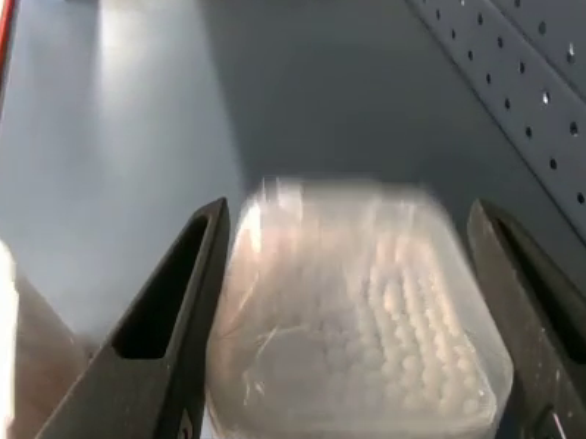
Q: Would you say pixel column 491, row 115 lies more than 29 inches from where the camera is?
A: No.
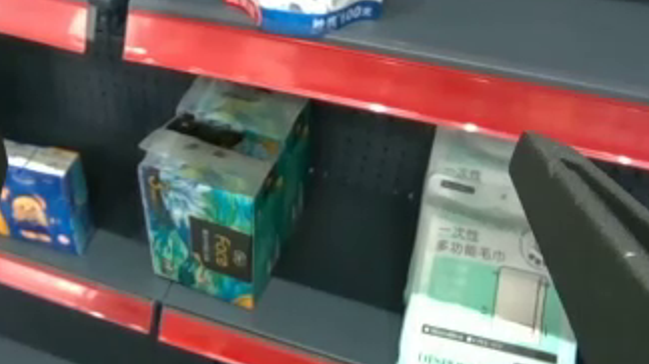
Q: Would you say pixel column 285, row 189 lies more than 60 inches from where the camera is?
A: No.
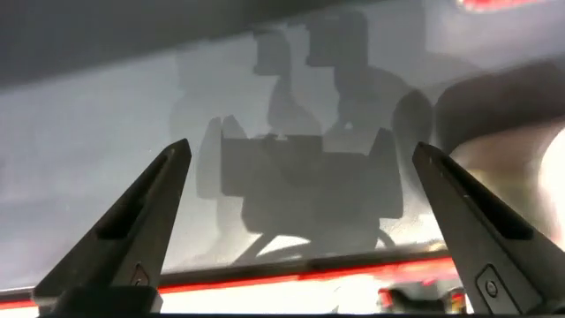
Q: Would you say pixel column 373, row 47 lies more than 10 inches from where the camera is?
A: No.
